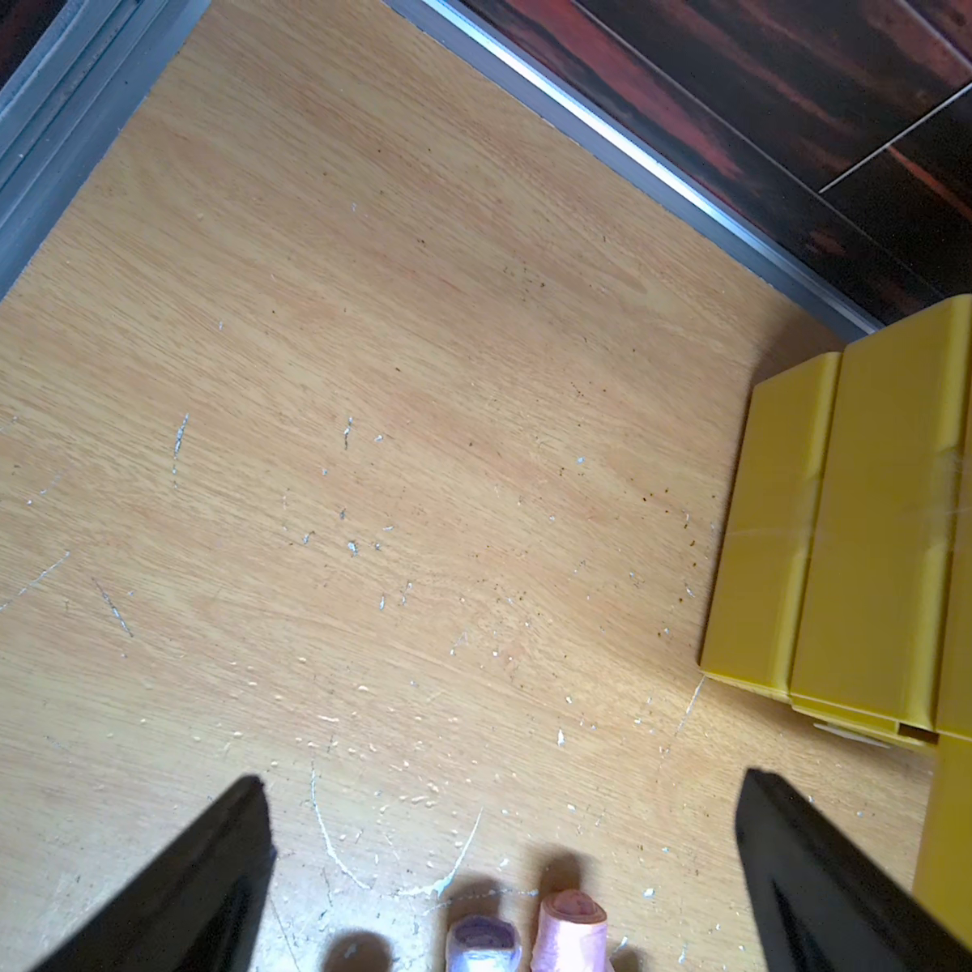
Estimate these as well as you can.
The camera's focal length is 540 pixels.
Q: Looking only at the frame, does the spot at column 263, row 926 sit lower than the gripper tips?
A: yes
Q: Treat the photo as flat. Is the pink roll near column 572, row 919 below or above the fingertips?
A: below
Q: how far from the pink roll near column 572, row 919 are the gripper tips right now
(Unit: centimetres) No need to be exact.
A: 26 centimetres
